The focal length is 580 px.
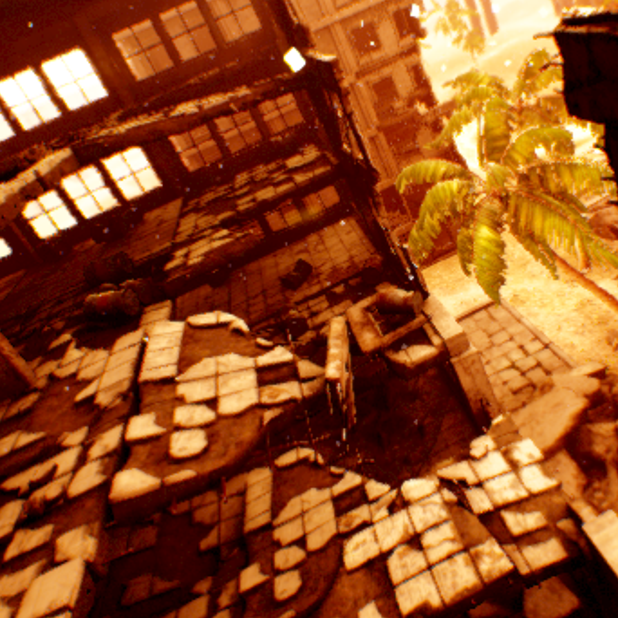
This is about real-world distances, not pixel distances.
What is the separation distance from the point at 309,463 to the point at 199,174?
36.8 feet

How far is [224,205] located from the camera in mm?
16449

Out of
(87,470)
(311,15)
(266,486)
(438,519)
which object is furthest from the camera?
(311,15)

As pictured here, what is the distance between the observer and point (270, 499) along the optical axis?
35.8 ft

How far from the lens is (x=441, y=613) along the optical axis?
24.1ft

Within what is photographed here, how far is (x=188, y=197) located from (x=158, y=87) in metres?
3.40

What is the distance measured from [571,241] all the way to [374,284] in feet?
23.6

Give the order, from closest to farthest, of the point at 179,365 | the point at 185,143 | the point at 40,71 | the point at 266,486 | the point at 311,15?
the point at 179,365
the point at 266,486
the point at 40,71
the point at 311,15
the point at 185,143

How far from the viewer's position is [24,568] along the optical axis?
6.59m

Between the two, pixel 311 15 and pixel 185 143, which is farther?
pixel 185 143

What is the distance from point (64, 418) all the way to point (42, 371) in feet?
7.04

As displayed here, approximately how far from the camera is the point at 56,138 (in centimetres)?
1816

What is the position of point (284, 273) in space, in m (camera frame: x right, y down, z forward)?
(-0.64, -1.15, 18.33)

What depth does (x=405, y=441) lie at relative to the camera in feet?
45.2

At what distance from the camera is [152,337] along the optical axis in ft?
33.2

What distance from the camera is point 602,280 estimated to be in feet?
86.1

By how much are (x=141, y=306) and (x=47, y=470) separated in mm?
5303

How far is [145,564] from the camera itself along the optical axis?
36.1ft

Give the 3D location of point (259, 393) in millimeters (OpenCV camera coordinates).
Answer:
(-609, 1109, 8077)

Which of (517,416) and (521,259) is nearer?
(517,416)

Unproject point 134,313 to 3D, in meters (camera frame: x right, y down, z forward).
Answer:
(-3.35, 0.04, 12.16)

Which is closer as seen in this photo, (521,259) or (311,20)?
(311,20)

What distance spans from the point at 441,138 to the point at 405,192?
6296 millimetres
